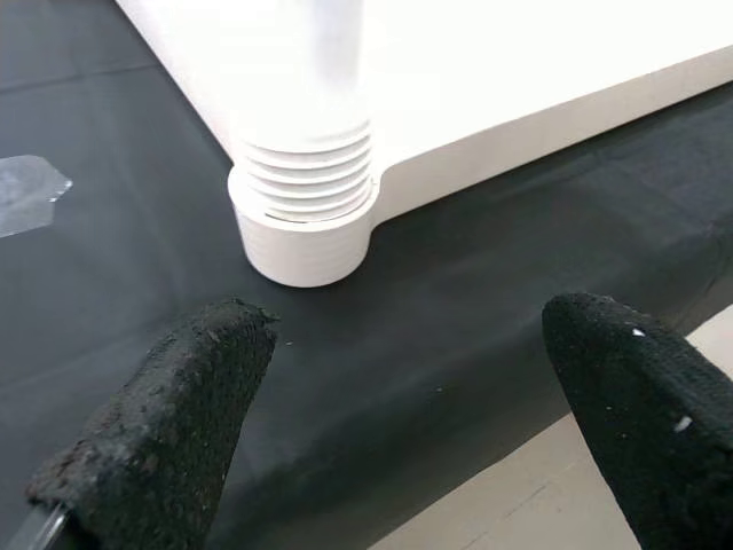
What distance separates the socket at [302, 206] from the camera in millimeters? Roughly is fine. Leave out the unit.
Answer:
168
Which one is more distant from the lens: the spot at [471, 265] or the spot at [347, 431]?
Answer:
spot at [471, 265]
camera to the spot at [309, 260] distance pls
I need it in millimeters. Roughly is fine. Leave out the unit.
Answer:
188
What's the camera-distance offset of the spot at [353, 453] beyond the spot at [700, 418] in millimeters? Roughly is fine. Leave out the unit.
Answer:
111
Give me the depth of the spot at [467, 317]. I need it in millimeters. Roughly is fine. Leave out the unit.
Answer:
204
